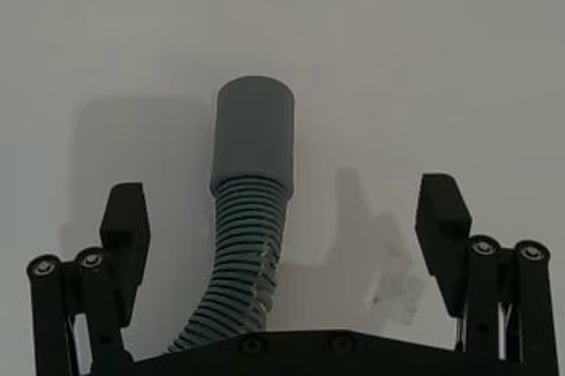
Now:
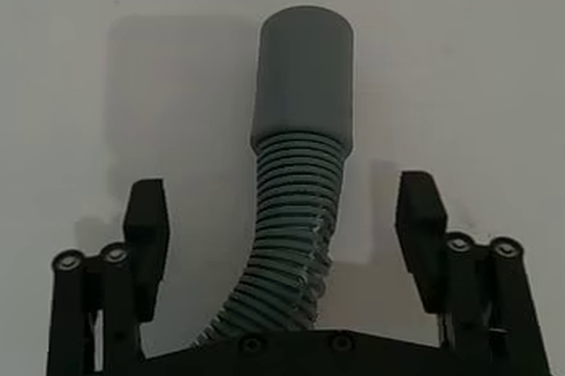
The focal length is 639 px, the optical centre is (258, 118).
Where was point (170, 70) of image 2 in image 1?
[139, 129]
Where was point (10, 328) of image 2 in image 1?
[2, 345]
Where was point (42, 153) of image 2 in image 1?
[30, 198]
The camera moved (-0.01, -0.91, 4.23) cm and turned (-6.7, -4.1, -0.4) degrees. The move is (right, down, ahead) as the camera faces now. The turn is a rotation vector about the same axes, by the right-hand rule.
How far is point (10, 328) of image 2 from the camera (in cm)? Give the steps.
Match in image 1: (2, 345)
Lens distortion: small
Corrected for the turn = (2, 345) rotated by (6.7, 4.1, 0.4) degrees = (60, 258)
Shift in y = 258 − 328 = -70 px
Pixels from centre = 258 − 118 = 140 px
Depth = (focal length × move down − pixels from centre × move ahead) ÷ shift = (639 × (-0.91) − 140 × 4.23) ÷ (-70) = (-581.49 − 592.2) ÷ (-70) = -1173.69 ÷ (-70) = 16.8 cm
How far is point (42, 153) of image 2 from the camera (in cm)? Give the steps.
Match in image 1: (30, 198)
Lens distortion: small
Corrected for the turn = (30, 198) rotated by (6.7, 4.1, 0.4) degrees = (82, 121)
Shift in x = 82 − 42 = 40 px
Pixels from centre = 82 − 258 = -176 px
Depth = (focal length × move right − pixels from centre × move ahead) ÷ shift = (639 × (-0.01) − (-176) × 4.23) ÷ 40 = (-6.39 − (-744.48)) ÷ 40 = 738.09 ÷ 40 = 18.5 cm
